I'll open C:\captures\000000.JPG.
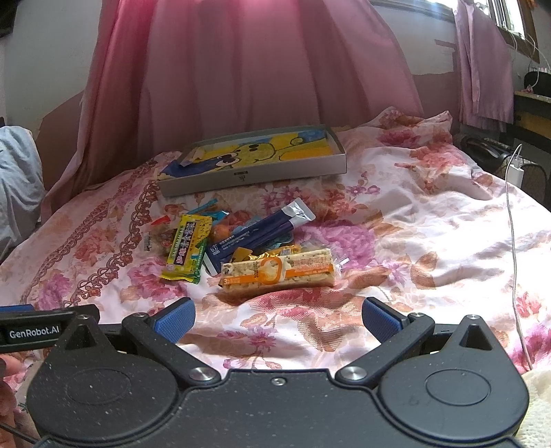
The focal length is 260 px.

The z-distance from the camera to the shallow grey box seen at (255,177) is 43.4 cm.
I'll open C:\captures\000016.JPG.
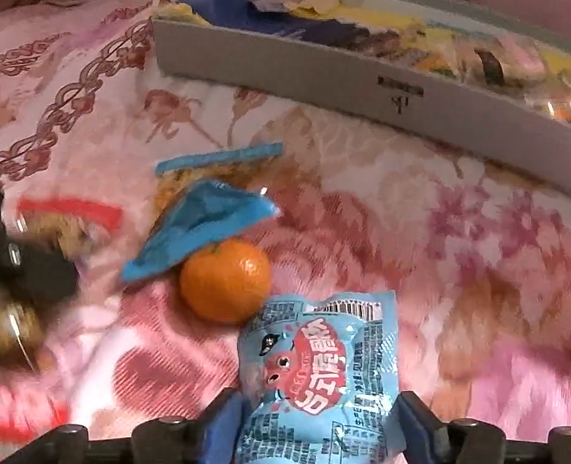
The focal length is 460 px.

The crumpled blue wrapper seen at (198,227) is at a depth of 19.5 cm.
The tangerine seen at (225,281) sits 17.9 cm from the camera.
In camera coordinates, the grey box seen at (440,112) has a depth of 21.3 cm.
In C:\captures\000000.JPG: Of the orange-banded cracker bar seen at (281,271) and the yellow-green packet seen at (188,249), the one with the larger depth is the yellow-green packet.
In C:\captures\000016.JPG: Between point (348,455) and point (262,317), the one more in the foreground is point (348,455).
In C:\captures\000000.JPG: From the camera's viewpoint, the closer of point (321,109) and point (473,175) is point (473,175).
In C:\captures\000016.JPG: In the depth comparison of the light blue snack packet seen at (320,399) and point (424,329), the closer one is the light blue snack packet seen at (320,399).
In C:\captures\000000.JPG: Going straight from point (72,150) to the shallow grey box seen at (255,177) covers 98.2 cm.
